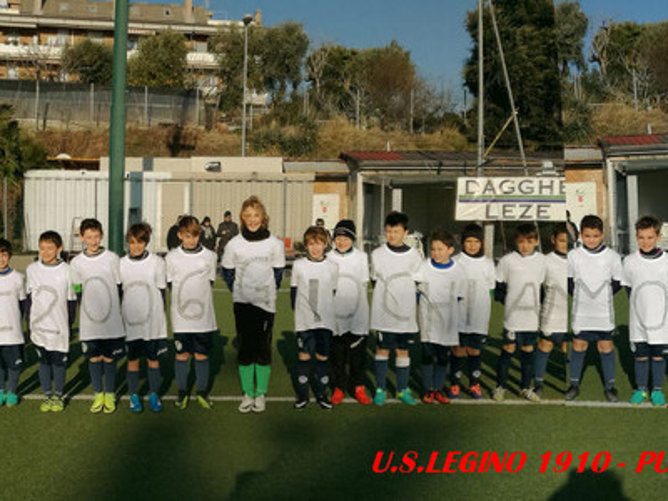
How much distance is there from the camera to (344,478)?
5.17 meters

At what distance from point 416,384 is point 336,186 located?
21.1m

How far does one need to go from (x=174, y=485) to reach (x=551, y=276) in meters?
3.95

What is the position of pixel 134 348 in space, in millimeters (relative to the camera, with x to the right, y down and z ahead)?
(-1705, 837, 7209)

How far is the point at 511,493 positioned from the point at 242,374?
2860 mm

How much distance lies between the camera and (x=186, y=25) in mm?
62387

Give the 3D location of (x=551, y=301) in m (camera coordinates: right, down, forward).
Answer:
(1.97, 0.46, 7.40)

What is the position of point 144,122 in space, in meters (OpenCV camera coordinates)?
(-9.31, -6.29, 41.44)

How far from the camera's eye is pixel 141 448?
5944 mm

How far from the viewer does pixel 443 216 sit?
99.7 feet

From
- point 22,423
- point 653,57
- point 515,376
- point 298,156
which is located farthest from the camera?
point 653,57

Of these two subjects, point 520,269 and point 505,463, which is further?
point 520,269

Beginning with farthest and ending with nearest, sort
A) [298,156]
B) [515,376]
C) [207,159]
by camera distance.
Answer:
[298,156] → [207,159] → [515,376]

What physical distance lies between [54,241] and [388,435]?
3313mm

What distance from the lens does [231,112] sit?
48816mm

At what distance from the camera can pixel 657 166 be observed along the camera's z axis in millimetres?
22546

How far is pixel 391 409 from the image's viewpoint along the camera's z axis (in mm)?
7012

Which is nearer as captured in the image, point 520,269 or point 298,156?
point 520,269

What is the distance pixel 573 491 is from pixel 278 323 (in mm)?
7783

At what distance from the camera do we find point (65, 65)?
53.4 m

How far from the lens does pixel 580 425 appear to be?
6.40 metres

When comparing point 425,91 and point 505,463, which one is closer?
point 505,463

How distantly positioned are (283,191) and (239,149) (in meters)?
16.1
